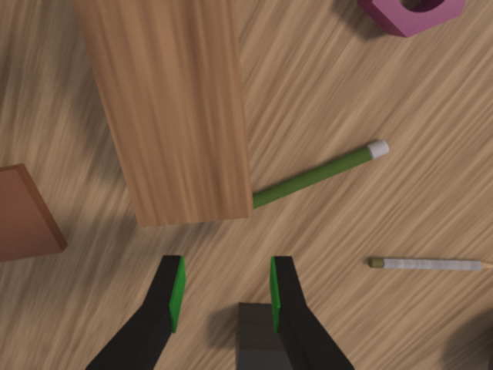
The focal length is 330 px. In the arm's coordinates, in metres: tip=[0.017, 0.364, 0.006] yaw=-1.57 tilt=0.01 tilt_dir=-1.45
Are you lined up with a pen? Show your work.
Pen: at (320, 173)
Going straight down, the gripper lands at: (230, 203)
Offset right in the picture ~ 0.051 m
Offset up in the picture ~ 0.024 m
Picture right, in the arm's axes = (cos(yaw), sin(yaw)) = (cos(-1.57), sin(-1.57)) = (0.001, -1.000)
Picture up, in the arm's axes = (-sin(yaw), cos(yaw)) = (1.000, 0.001)
Move = offset right * picture right + offset up * picture up = 0.051 * (0.001, -1.000) + 0.024 * (1.000, 0.001) = (0.024, -0.051) m
Goal = tip + move = (0.017, 0.364) + (0.024, -0.051) = (0.041, 0.313) m
Length of the move = sqrt(0.024**2 + (-0.051)**2) = 0.056 m
Lined up (within 0.02 m)? 0.056 >= 0.02, so no
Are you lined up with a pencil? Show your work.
Pencil: at (427, 264)
Going straight down, the gripper lands at: (230, 203)
Offset right in the picture ~ 0.132 m
Offset up in the picture ~ -0.044 m
Picture right, in the arm's axes = (cos(yaw), sin(yaw)) = (cos(-1.57), sin(-1.57)) = (0.001, -1.000)
Picture up, in the arm's axes = (-sin(yaw), cos(yaw)) = (1.000, 0.001)
Move = offset right * picture right + offset up * picture up = 0.132 * (0.001, -1.000) + (-0.044) * (1.000, 0.001) = (-0.044, -0.132) m
Goal = tip + move = (0.017, 0.364) + (-0.044, -0.132) = (-0.027, 0.232) m
Length of the move = sqrt((-0.044)**2 + (-0.132)**2) = 0.139 m
Lined up (within 0.02 m)? 0.139 >= 0.02, so no
